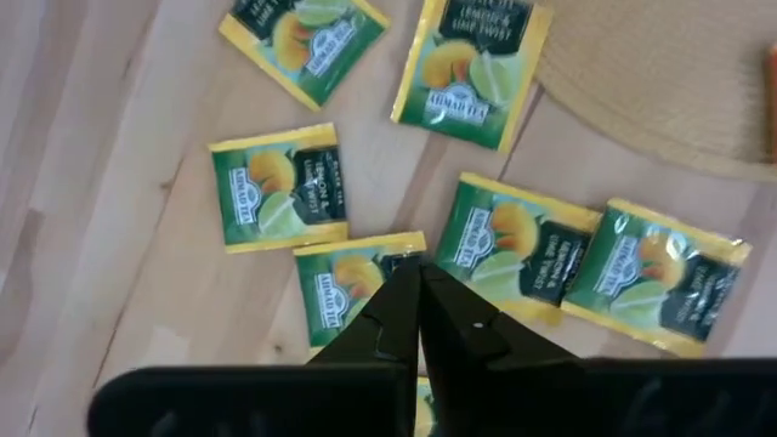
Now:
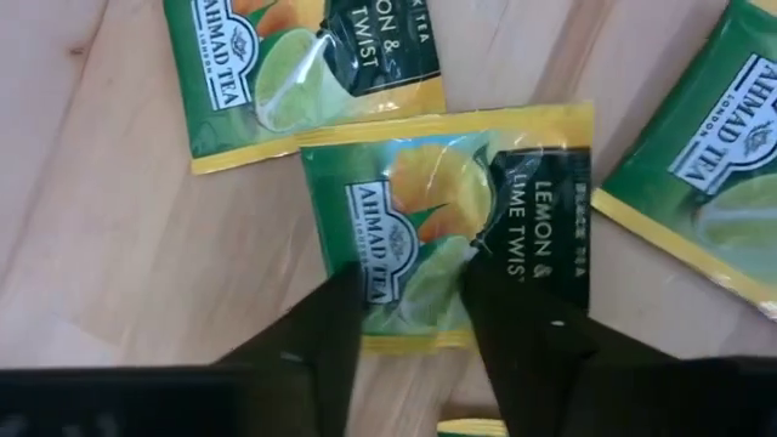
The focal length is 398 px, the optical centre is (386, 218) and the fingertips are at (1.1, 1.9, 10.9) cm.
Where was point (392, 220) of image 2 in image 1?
[336, 289]
